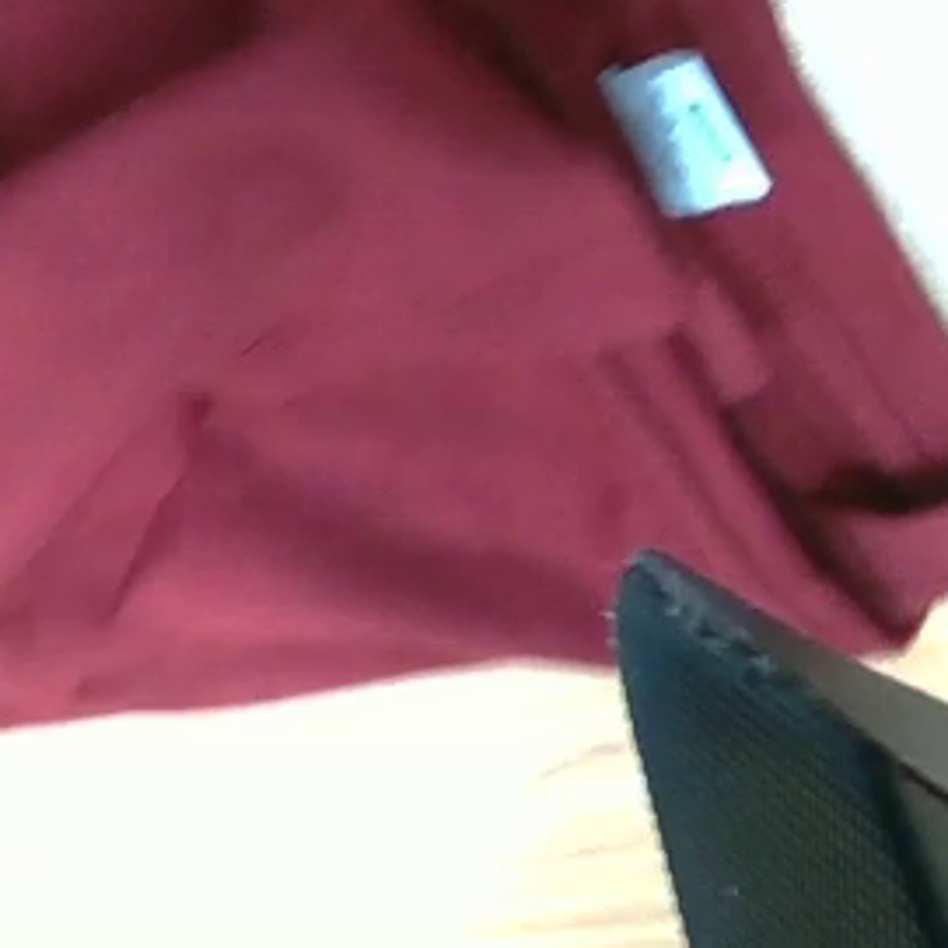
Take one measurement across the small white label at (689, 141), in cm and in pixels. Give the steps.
Actual span ≈ 2.7 cm
Edges: (647, 60), (724, 209)
Span in the image = sqrt((724 - 647)^2 + (209 - 60)^2) = 168 px
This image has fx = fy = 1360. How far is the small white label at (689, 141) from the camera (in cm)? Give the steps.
Depth = focal length * actual span / span in the image = 1360 * 2.7 / 168 = 21.9 cm
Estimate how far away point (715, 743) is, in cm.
11.9
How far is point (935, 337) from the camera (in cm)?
23.2
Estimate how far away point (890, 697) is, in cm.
10.0
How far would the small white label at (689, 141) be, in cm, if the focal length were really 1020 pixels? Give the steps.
Depth = focal length * actual span / span in the image = 1020 * 2.7 / 168 = 16.4 cm
